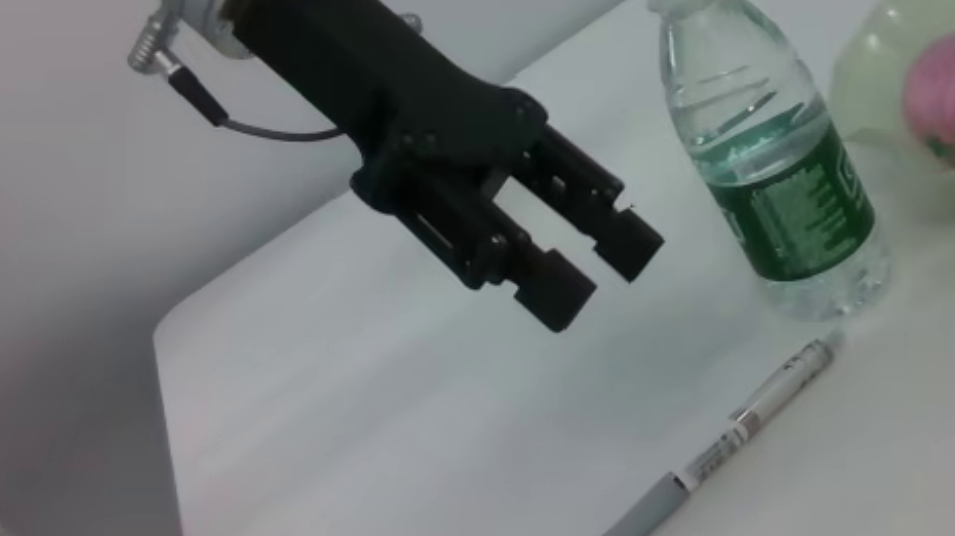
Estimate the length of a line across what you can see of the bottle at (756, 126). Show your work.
Real span ≈ 5.9 cm
Endpoints: (693, 161), (819, 93)
Span in the image = sqrt((819 - 693)^2 + (161 - 93)^2) = 143 px
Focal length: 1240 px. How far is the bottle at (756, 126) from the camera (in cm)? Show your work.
Distance = focal length * real span / span in the image = 1240 * 5.9 / 143 = 51.2 cm
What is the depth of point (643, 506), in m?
0.493
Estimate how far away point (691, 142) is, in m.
0.519
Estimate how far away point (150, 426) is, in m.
0.939
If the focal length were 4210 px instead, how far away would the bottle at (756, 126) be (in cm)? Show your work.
Distance = focal length * real span / span in the image = 4210 * 5.9 / 143 = 173.7 cm
